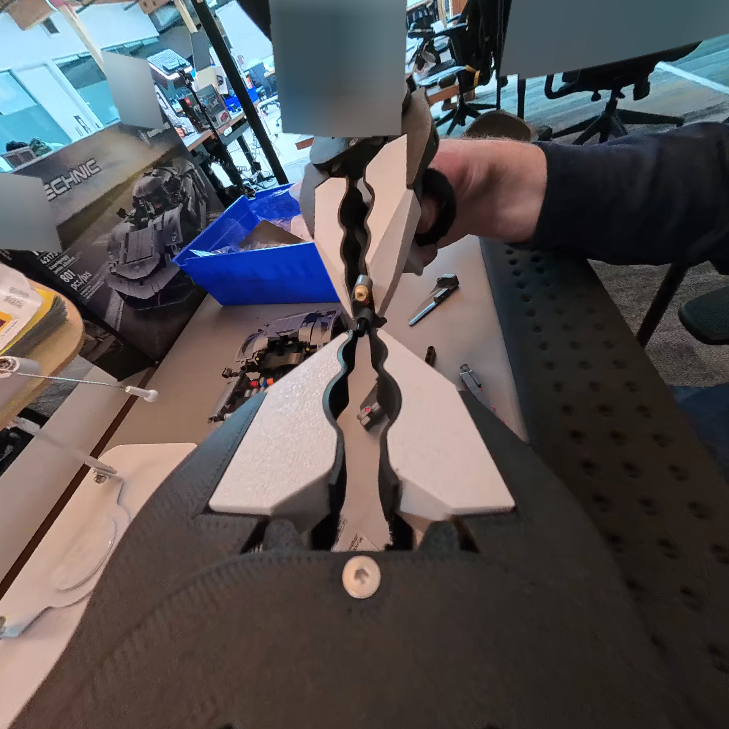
Question: For the surface at (303, 163) and the surface at (530, 195), how much farther from the camera is the first?
Options: 121 inches | 258 inches
Answer: 121 inches

Question: How do the surface at (478, 162) and the surface at (691, 106) compare, which is closer to the camera?
Options: the surface at (691, 106) | the surface at (478, 162)
Answer: the surface at (478, 162)

Question: What distance separates the surface at (180, 182) from the camera?
Options: 13 inches | 22 inches
Answer: 22 inches

